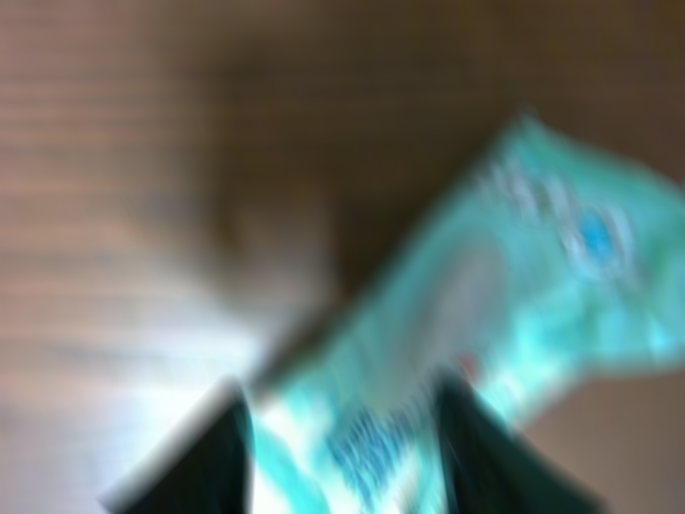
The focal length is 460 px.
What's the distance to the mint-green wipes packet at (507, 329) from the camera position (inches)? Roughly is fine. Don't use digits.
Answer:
Four inches.
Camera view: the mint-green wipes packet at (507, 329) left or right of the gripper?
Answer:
Right.
